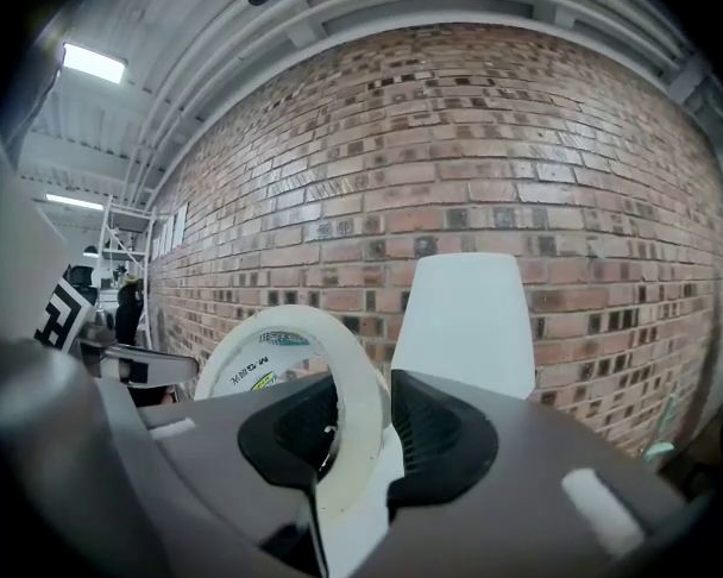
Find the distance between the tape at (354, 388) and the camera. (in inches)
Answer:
3.1 inches.
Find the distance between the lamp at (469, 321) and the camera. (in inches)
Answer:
6.6 inches.
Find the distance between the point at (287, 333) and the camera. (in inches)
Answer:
4.0 inches.
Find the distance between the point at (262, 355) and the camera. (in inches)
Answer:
4.3 inches.
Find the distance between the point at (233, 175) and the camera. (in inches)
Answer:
25.1 inches.
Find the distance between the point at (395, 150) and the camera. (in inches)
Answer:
15.0 inches.
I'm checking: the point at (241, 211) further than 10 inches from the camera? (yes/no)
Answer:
Yes.
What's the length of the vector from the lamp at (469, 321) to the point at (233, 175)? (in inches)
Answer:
39.7 inches.
